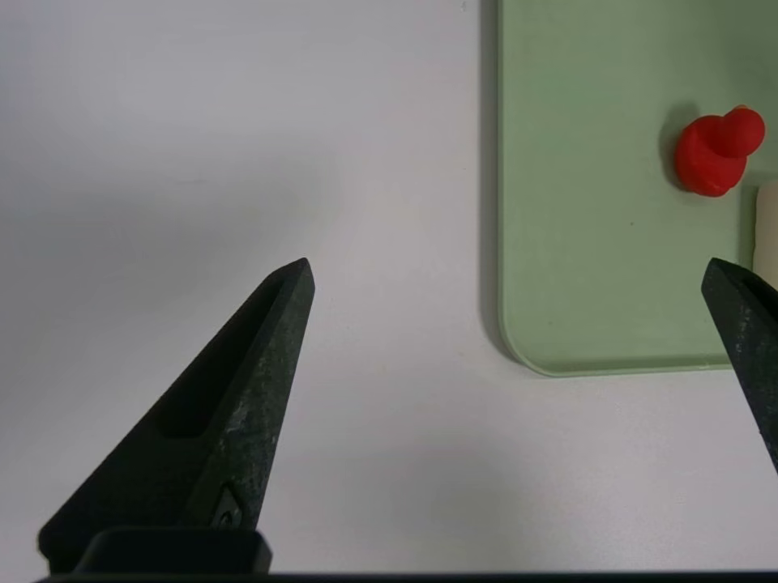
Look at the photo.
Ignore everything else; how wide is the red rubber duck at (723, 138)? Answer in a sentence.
The real-world width of the red rubber duck at (723, 138) is close to 1.6 inches.

